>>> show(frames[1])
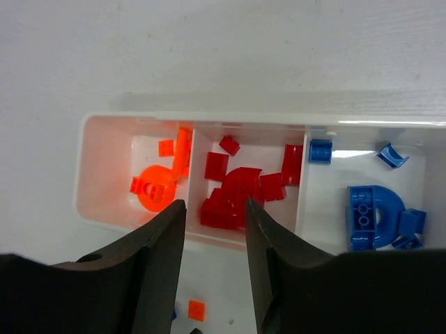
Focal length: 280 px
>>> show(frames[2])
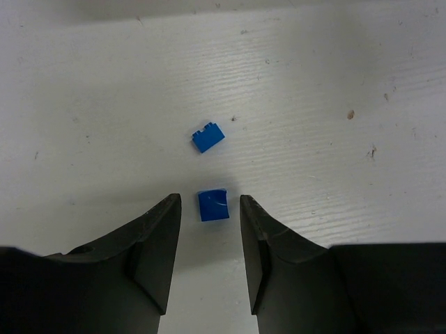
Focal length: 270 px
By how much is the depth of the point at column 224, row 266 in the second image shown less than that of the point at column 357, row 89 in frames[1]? 0.050m
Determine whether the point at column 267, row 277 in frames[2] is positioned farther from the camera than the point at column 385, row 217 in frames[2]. no
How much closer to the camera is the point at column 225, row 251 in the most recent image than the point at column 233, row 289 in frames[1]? 0.084m
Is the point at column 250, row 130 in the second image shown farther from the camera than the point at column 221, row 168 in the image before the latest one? no
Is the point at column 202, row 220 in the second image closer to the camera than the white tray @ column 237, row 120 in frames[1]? yes
